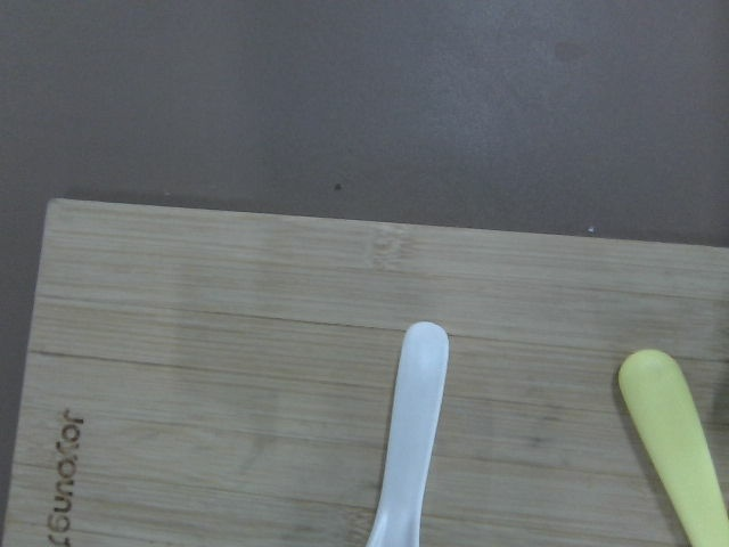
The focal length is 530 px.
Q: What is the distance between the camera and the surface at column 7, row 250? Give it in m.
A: 0.234 metres
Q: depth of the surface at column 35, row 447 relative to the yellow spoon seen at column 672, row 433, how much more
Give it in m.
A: 0.028 metres
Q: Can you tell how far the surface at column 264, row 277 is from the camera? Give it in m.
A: 0.210 metres
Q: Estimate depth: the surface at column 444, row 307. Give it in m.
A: 0.203 metres
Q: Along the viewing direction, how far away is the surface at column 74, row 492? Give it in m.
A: 0.209 metres
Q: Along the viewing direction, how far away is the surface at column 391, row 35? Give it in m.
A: 0.229 metres
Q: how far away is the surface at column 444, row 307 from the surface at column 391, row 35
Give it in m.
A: 0.121 metres
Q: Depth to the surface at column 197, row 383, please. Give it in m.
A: 0.208 metres
